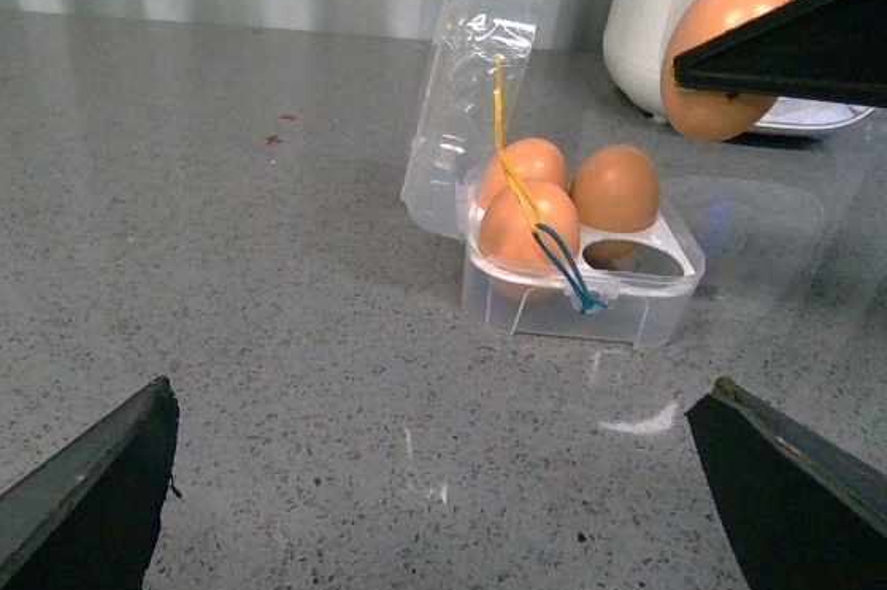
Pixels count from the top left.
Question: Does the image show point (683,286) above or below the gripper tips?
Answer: above

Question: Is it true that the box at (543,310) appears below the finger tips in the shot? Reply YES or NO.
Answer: NO

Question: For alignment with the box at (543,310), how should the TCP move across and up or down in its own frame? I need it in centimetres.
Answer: 5.8 centimetres right, 7.3 centimetres down

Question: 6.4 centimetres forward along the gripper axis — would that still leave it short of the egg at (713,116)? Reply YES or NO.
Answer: YES

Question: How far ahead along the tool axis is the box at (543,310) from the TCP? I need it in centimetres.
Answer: approximately 13.6 centimetres

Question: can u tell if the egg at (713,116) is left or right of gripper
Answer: right

